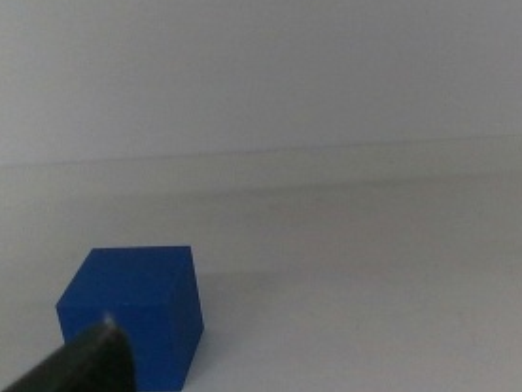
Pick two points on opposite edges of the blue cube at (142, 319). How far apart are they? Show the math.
Physical size ~ 6.8 cm
Edge pixels: (59, 319), (201, 319)
Size in pixels = 201 - 59 = 142 px
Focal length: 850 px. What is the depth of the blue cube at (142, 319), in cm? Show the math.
Depth = focal length * physical size / size in pixels = 850 * 6.8 / 142 = 40.7 cm
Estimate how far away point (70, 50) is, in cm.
63.2
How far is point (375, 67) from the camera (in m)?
0.64
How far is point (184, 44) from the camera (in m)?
0.63
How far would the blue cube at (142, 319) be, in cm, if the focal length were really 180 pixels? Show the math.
Depth = focal length * physical size / size in pixels = 180 * 6.8 / 142 = 8.6 cm
